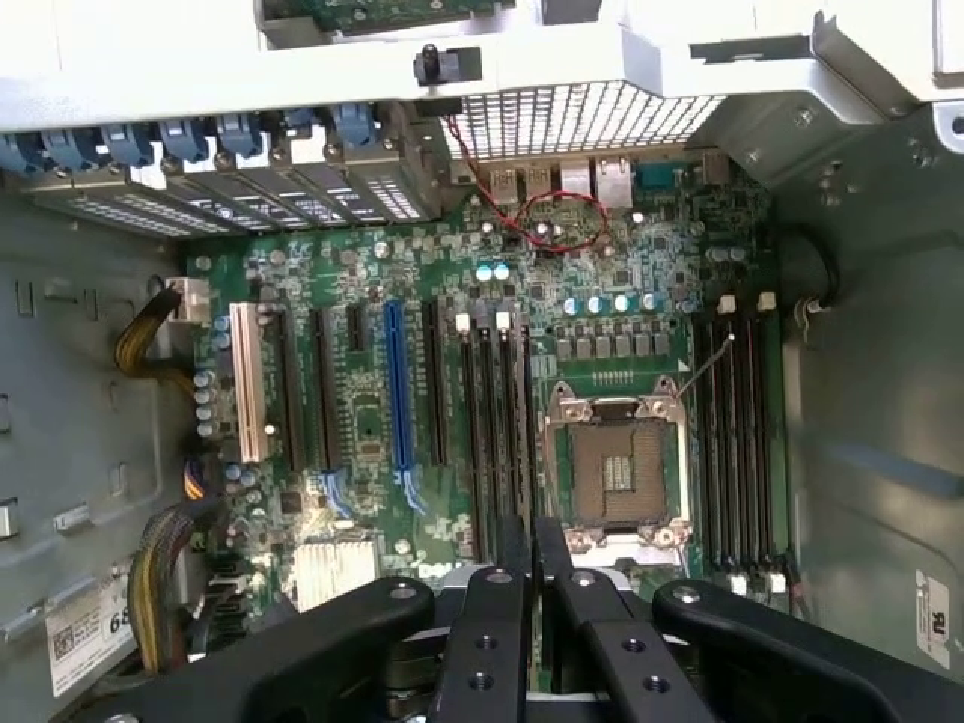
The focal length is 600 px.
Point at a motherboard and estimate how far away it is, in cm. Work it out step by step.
Pixel: (413, 384)
Opposite edges: (196, 400), (780, 375)
Size in pixels = √((780 - 196)² + (400 - 375)²) = 585 px
Real size ≈ 31.9 cm
Distance from the camera = focal length × real size / size in pixels = 600 × 31.9 / 585 = 32.7 cm
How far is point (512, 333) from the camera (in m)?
0.320
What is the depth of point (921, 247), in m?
0.201
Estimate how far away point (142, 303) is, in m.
0.304
